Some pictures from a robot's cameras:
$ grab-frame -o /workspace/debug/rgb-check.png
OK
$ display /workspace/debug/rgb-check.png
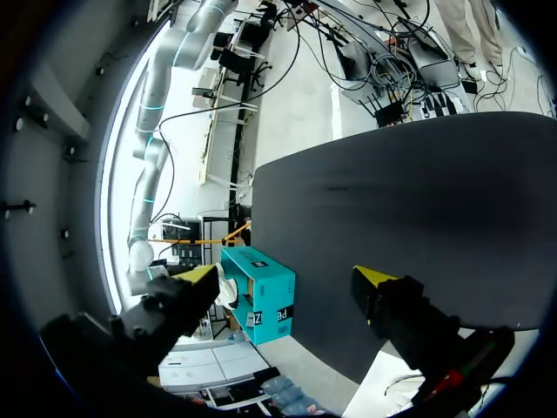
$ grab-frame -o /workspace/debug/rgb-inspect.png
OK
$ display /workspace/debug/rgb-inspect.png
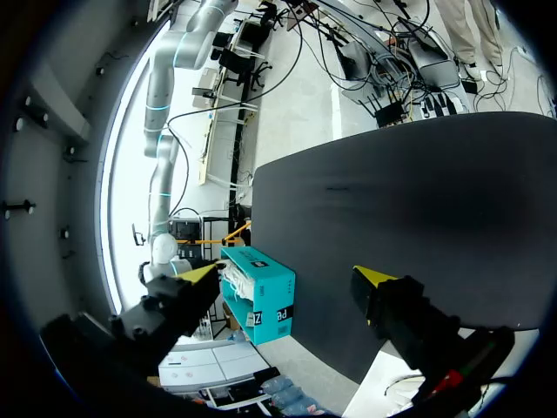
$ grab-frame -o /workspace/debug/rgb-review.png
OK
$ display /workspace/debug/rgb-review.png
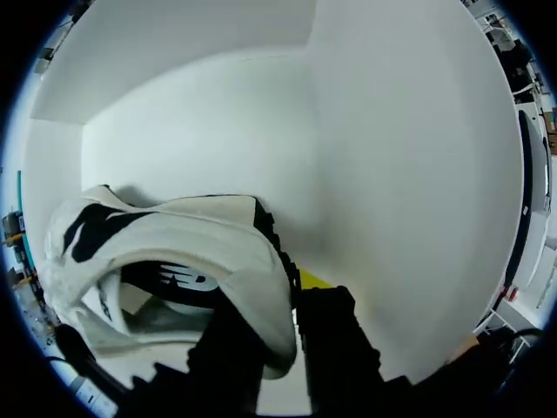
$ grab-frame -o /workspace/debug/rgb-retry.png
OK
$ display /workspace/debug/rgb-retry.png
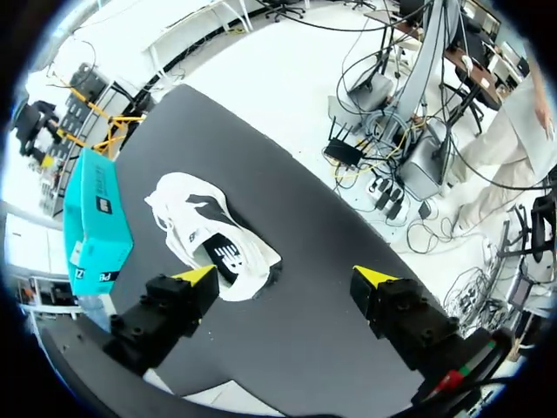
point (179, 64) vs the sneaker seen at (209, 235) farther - point (179, 64)
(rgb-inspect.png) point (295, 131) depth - 2.0 metres
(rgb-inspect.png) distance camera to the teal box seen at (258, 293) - 0.5 metres
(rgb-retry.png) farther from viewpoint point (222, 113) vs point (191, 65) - point (191, 65)
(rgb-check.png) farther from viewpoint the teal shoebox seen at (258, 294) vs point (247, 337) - point (247, 337)
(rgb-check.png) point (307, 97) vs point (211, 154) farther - point (211, 154)
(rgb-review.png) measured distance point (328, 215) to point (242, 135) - 0.1 metres
